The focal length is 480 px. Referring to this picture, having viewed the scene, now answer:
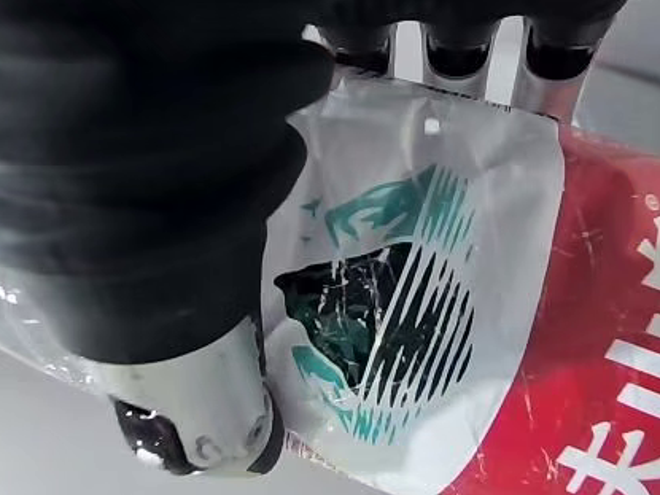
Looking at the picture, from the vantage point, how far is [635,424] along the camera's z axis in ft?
0.22

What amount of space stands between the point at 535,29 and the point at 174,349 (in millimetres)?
82

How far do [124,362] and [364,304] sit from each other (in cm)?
3.5

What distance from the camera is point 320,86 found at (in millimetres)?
60

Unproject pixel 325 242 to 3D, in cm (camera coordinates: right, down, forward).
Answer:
(-0.1, -0.1, 8.1)

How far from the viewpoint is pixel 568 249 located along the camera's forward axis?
75mm

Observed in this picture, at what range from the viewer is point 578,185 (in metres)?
0.08

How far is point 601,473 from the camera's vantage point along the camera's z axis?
70 mm

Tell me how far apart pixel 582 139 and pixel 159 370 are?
3.18 inches

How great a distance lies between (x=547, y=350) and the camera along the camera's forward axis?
0.07 m

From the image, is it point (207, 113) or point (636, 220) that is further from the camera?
point (636, 220)

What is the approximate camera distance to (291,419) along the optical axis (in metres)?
0.09

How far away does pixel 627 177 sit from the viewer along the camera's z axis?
7.7 cm

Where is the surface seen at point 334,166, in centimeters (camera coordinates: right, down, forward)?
(0.1, -1.4, 8.3)

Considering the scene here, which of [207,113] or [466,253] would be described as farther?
[466,253]

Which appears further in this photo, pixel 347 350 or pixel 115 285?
pixel 347 350

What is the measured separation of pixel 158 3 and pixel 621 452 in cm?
8.3

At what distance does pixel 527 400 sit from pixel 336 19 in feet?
0.22

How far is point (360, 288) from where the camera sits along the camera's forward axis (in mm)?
79

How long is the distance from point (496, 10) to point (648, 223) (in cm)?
4.2

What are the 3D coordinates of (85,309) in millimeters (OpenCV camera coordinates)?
(-29, 7, 61)
